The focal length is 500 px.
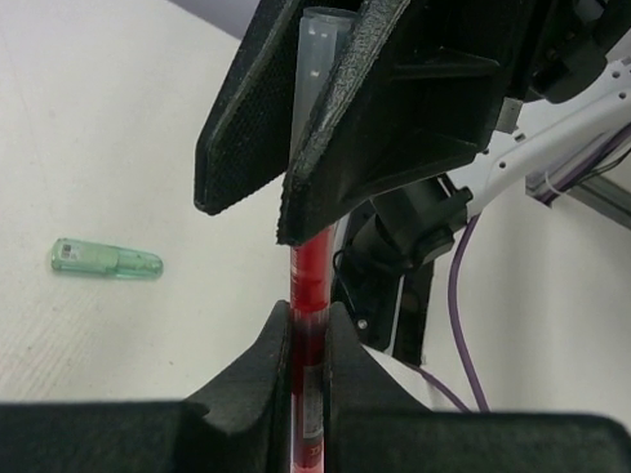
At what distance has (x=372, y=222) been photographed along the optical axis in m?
0.471

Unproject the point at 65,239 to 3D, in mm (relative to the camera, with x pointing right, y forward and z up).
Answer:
(-204, 417, -2)

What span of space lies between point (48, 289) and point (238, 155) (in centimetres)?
37.5

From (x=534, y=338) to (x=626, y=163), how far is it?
57.5 centimetres

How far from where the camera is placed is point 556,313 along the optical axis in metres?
0.631

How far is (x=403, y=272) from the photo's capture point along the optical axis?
47.3cm

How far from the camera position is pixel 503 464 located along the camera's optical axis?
0.031 meters

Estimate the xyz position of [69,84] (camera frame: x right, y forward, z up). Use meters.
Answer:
(-0.246, 0.514, 0.152)

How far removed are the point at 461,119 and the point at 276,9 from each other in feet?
0.211

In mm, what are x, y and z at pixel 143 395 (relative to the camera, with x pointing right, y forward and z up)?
(-131, 386, -122)

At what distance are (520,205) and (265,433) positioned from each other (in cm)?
71.7

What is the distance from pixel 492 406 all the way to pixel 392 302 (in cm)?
14.9

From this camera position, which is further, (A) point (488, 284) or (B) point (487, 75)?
(A) point (488, 284)

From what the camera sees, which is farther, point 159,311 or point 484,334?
point 484,334

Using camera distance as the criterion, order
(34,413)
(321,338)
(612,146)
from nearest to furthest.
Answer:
(34,413) → (321,338) → (612,146)

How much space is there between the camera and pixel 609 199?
0.851 meters

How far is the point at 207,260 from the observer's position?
1.544ft

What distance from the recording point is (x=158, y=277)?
0.442 m

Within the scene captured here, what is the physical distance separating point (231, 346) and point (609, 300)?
0.557 m

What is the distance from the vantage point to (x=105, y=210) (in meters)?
0.456

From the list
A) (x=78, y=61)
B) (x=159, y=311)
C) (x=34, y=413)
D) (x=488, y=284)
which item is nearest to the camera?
(x=34, y=413)

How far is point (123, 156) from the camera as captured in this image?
49.4cm

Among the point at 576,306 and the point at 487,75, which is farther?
the point at 576,306
